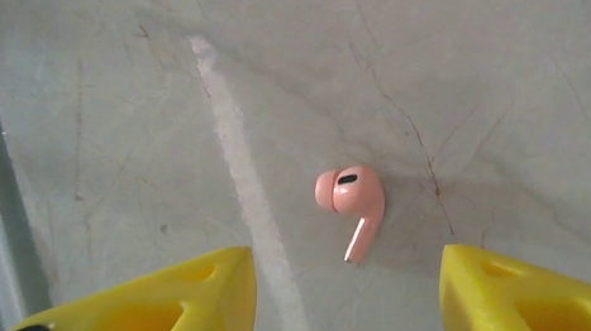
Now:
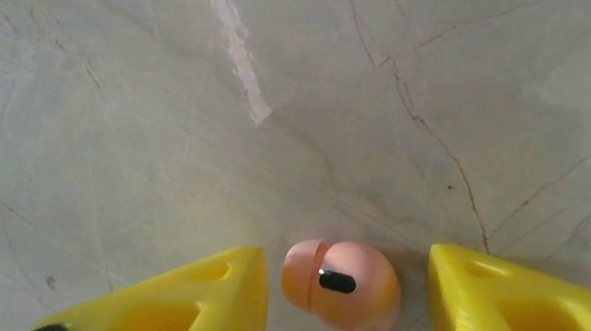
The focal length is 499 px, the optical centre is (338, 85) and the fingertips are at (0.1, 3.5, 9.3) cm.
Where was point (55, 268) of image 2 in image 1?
[168, 218]
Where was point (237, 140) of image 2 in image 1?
[288, 119]
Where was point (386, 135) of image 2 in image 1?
[370, 108]
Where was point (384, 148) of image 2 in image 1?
[369, 115]
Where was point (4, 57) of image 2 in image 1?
[154, 84]
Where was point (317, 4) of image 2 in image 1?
[331, 40]
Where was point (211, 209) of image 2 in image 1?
[272, 163]
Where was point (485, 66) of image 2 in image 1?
[418, 65]
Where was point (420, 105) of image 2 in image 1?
[387, 89]
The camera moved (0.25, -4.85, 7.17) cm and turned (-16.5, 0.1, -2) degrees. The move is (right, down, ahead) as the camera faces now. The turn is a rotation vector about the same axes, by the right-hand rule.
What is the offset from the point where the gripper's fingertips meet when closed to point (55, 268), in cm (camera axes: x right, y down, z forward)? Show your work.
Match in image 1: (168, 218)
Lens distortion: small
With the camera's turn undone = (168, 218) rotated by (16.5, -0.1, 2) degrees = (171, 66)
Parallax in y = 66 − 268 = -202 px
Pixels from centre = 66 − 85 = -19 px
Depth = (focal length × move down − pixels from centre × move ahead) ÷ parallax = (499 × (-4.85) − (-19) × 7.17) ÷ (-202) = (-2420.15 − (-136.23)) ÷ (-202) = -2283.92 ÷ (-202) = 11.3 cm
Right of the camera = (x − centre x) × depth ÷ focal length = (55 − 338) × 11.3 ÷ 499 = -6.4 cm
Down from the camera = (y − centre y) × depth ÷ focal length = (268 − 85) × 11.3 ÷ 499 = 4.1 cm
Offset = (right, down, depth) − fingertips = (-6.4, 4.1, 11.3) − (0.1, 3.5, 9.3) = (-6.5, 0.6, 2.0) cm
Is that point where the fingertips would close? no
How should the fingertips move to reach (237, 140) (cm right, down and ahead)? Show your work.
Match in image 1: (288, 119)
Lens distortion: small
With the camera's turn undone = (288, 119) rotated by (16.5, -0.1, 2) degrees = (287, -28)
Parallax in y = -28 − 140 = -168 px
Pixels from centre = -28 − 85 = -113 px
Depth = (focal length × move down − pixels from centre × move ahead) ÷ parallax = (499 × (-4.85) − (-113) × 7.17) ÷ (-168) = (-2420.15 − (-810.21)) ÷ (-168) = -1609.94 ÷ (-168) = 9.6 cm
Right of the camera = (x − centre x) × depth ÷ focal length = (237 − 338) × 9.6 ÷ 499 = -1.9 cm
Down from the camera = (y − centre y) × depth ÷ focal length = (140 − 85) × 9.6 ÷ 499 = 1.1 cm
Offset = (right, down, depth) − fingertips = (-1.9, 1.1, 9.6) − (0.1, 3.5, 9.3) = (-2.0, -2.4, 0.3) cm
Is that point where the fingertips would close? no
